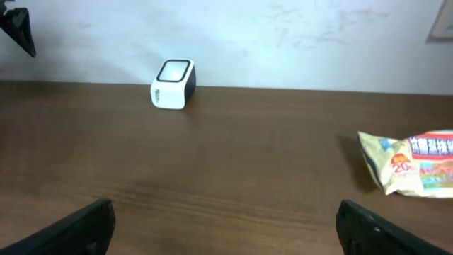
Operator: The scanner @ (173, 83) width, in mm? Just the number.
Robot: 116
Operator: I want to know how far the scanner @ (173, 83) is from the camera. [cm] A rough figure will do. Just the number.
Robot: 56
